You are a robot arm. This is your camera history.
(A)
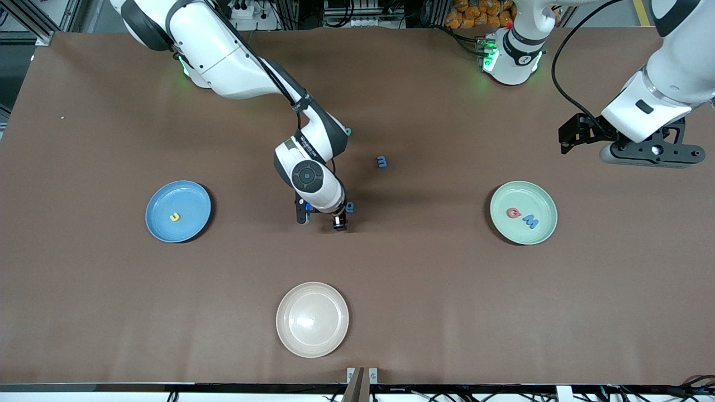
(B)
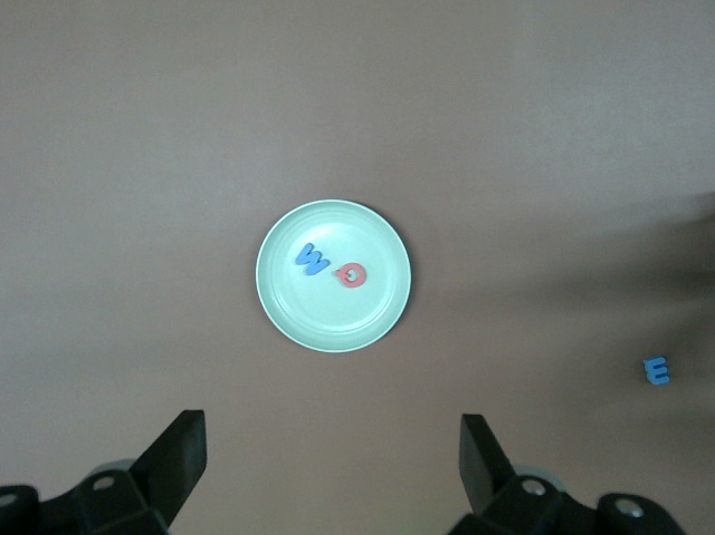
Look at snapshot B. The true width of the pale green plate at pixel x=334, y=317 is 20 cm.
